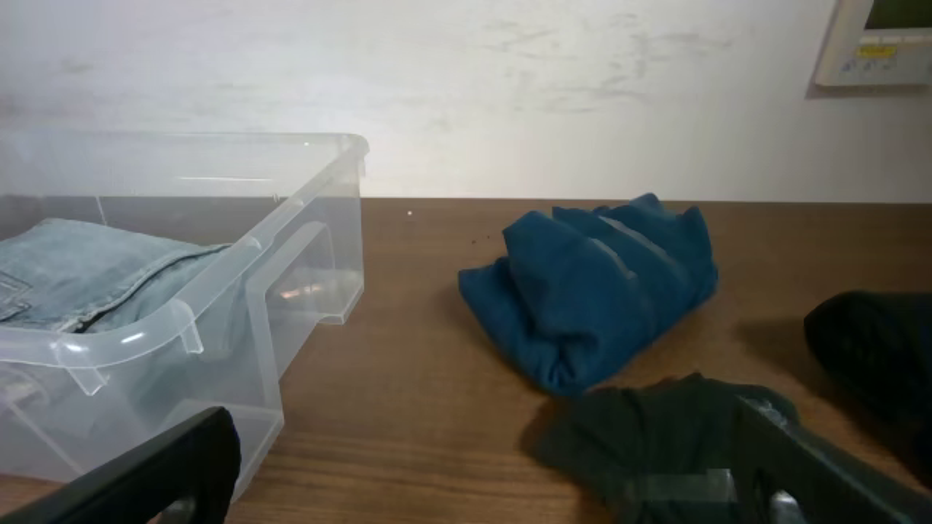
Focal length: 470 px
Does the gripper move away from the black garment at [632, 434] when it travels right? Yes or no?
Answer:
No
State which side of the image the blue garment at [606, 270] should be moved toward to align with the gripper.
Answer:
left
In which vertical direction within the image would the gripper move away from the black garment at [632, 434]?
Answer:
up
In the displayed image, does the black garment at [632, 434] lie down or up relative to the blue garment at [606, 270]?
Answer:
down
